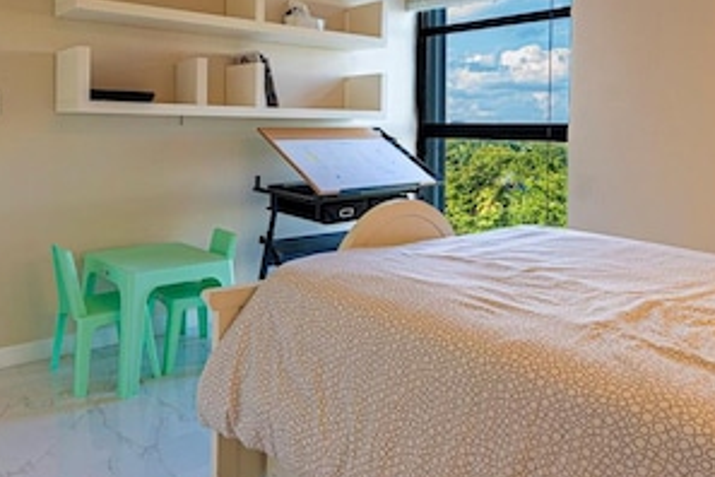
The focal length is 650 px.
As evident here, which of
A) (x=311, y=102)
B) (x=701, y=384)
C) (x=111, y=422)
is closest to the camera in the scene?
(x=701, y=384)

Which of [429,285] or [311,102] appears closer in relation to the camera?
[429,285]

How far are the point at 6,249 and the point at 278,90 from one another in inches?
66.5

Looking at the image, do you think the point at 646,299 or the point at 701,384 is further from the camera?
the point at 646,299

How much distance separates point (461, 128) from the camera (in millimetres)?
4144

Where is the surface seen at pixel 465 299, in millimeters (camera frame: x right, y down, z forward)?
(229, 123, 1520)

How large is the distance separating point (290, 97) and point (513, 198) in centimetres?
145

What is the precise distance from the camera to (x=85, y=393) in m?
2.62

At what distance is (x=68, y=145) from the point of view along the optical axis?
2860 millimetres

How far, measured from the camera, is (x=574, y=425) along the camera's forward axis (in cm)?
113

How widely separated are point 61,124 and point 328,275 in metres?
1.84

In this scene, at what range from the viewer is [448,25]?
409 cm

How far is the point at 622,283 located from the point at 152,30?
239cm

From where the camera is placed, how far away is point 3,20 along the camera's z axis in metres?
2.56

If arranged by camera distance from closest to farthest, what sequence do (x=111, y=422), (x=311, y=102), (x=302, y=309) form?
1. (x=302, y=309)
2. (x=111, y=422)
3. (x=311, y=102)

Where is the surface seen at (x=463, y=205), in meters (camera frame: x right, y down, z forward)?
(0.64, -0.24, 4.24)

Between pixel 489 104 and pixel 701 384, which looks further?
pixel 489 104

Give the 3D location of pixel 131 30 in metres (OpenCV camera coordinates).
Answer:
(-1.11, -1.02, 2.95)

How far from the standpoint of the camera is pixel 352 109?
3.87 metres

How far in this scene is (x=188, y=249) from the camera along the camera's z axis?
9.87ft

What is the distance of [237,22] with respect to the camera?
3070 millimetres

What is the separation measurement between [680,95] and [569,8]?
0.75 m

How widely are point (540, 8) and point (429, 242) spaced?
2087 millimetres
